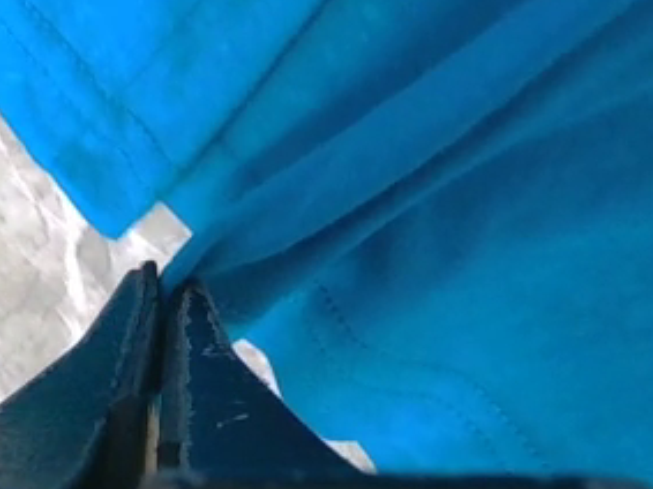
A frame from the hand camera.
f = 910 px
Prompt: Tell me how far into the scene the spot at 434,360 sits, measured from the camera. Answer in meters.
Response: I'd estimate 0.171 m.

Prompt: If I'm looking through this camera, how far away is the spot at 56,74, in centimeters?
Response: Roughly 15.5 cm.

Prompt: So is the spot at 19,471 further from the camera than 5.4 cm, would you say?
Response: Yes

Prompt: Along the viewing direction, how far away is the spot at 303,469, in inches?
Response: Roughly 3.0 in.

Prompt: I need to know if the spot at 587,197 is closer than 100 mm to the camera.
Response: No

